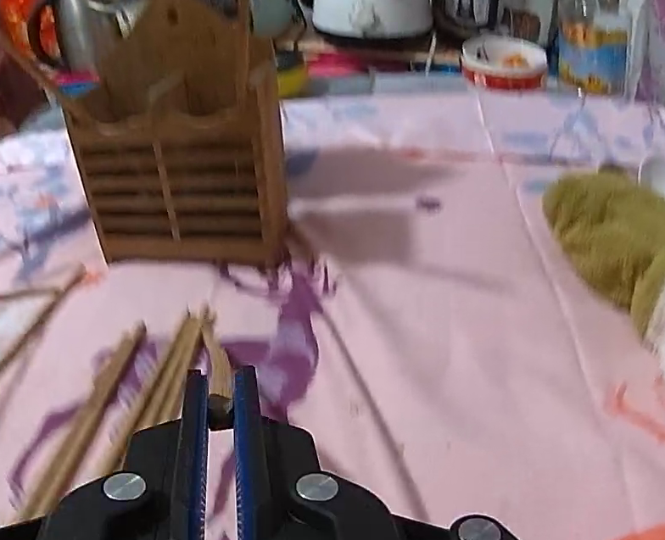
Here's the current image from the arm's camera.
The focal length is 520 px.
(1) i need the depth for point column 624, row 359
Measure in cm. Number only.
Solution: 28.5
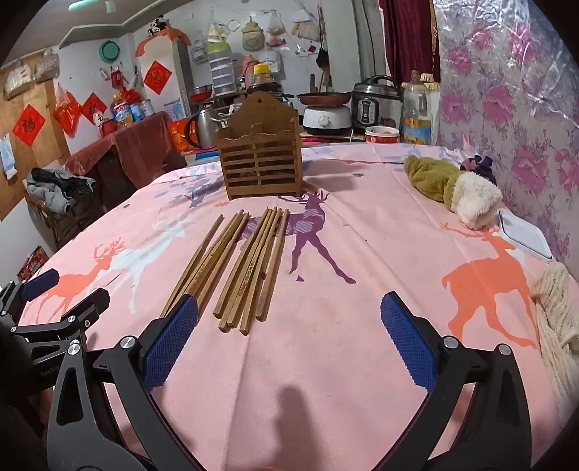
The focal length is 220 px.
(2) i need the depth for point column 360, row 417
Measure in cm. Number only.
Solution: 9.9
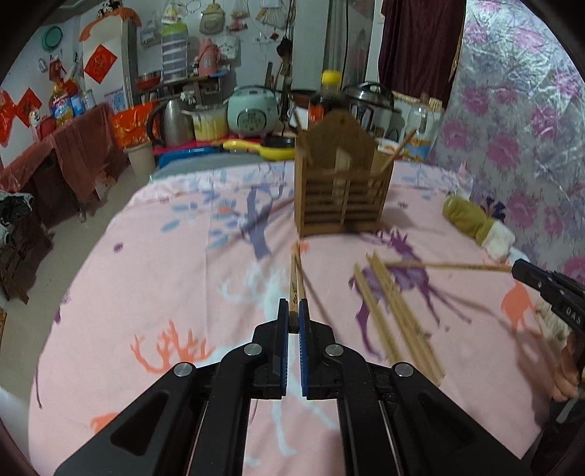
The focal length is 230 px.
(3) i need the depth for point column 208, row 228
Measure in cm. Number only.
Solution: 37.1
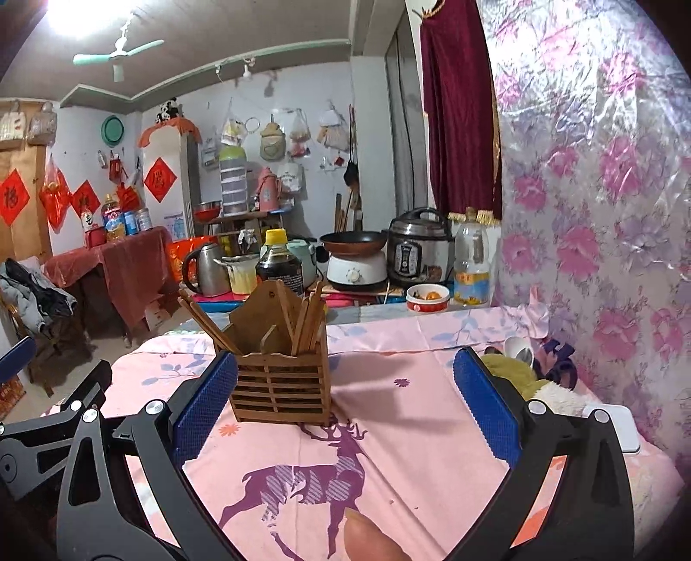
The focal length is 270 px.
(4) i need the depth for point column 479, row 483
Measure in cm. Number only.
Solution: 19.2
